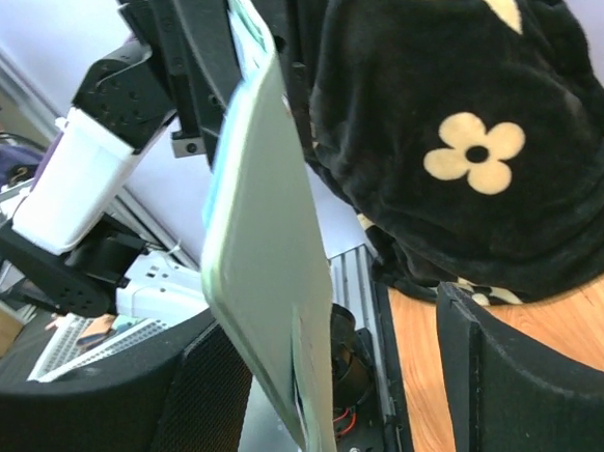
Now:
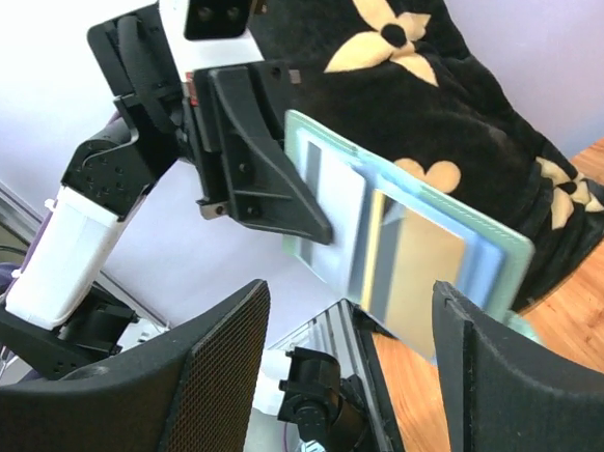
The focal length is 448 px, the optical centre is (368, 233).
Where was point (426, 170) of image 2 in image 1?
[487, 130]
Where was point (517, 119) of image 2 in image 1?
[595, 87]
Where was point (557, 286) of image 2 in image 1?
[599, 278]
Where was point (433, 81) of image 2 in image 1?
[517, 27]
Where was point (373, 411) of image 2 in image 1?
[379, 369]
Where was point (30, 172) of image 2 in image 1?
[47, 58]
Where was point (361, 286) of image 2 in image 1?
moved
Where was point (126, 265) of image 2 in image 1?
[143, 176]
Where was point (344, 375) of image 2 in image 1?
[355, 329]
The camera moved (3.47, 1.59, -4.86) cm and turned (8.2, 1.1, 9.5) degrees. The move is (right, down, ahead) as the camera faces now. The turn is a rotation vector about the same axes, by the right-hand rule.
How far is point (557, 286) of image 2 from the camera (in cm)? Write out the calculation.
Match in image 1: (599, 278)
Lens distortion: small
With the camera's turn undone = (599, 278) rotated by (-8.2, -1.1, -9.5) degrees = (602, 304)
Parallax in x = 602 - 557 = 45 px
Pixels from centre = 602 - 368 = 234 px
Depth = (focal length * move right - pixels from centre * move ahead) / parallax = (448 * 3.47 - 234 * (-4.86)) / 45 = (1554.56 - (-1137.24)) / 45 = 2691.8 / 45 = 59.8 cm
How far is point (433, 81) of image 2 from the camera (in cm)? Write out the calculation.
Match in image 1: (517, 27)
Lens distortion: small
With the camera's turn undone = (517, 27) rotated by (-8.2, -1.1, -9.5) degrees = (471, 82)
Parallax in x = 471 - 433 = 38 px
Pixels from centre = 471 - 368 = 103 px
Depth = (focal length * move right - pixels from centre * move ahead) / parallax = (448 * 3.47 - 103 * (-4.86)) / 38 = (1554.56 - (-500.58)) / 38 = 2055.14 / 38 = 54.1 cm
